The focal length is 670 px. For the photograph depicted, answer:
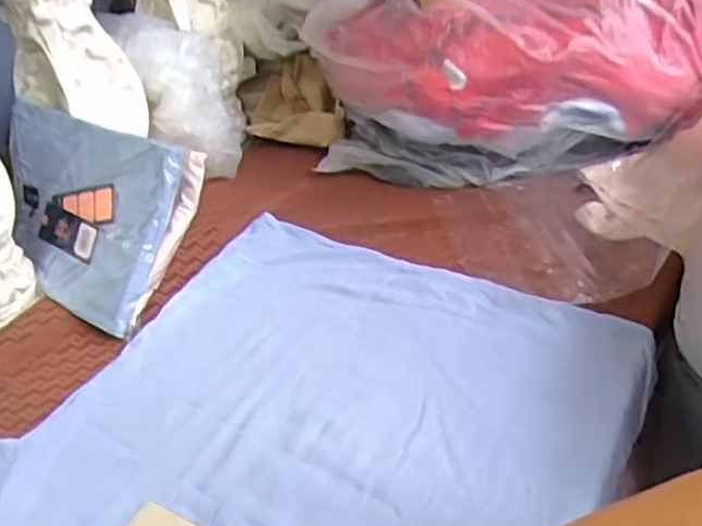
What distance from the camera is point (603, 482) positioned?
0.511 m

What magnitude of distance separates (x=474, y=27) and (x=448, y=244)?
24.4 centimetres

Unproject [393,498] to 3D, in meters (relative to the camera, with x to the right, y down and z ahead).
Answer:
(0.033, 0.187, 0.524)

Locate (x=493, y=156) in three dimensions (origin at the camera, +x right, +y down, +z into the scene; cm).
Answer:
(17.7, -13.1, 83.7)

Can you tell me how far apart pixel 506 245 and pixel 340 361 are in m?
0.257

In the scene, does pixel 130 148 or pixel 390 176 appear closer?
pixel 130 148

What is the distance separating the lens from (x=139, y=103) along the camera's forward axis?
0.859 metres

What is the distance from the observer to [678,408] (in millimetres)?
629

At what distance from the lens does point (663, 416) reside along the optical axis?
655 millimetres

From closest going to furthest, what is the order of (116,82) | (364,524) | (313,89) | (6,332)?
(364,524)
(6,332)
(116,82)
(313,89)

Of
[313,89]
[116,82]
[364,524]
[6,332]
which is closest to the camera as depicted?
[364,524]

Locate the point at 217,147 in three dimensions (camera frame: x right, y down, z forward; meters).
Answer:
(-0.173, -0.150, 0.883)

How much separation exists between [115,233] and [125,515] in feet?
1.031

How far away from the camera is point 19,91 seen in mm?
819

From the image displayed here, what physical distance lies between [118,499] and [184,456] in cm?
6.2

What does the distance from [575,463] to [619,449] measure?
41 mm

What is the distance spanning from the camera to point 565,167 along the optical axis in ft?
2.868

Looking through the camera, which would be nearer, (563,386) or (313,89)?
(563,386)

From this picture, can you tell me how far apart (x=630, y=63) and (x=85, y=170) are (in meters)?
0.629

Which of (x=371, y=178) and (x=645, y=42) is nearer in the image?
(x=645, y=42)

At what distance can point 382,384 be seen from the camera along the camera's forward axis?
0.624 metres

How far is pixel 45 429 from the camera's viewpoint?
613 millimetres

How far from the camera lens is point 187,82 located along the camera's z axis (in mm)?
869
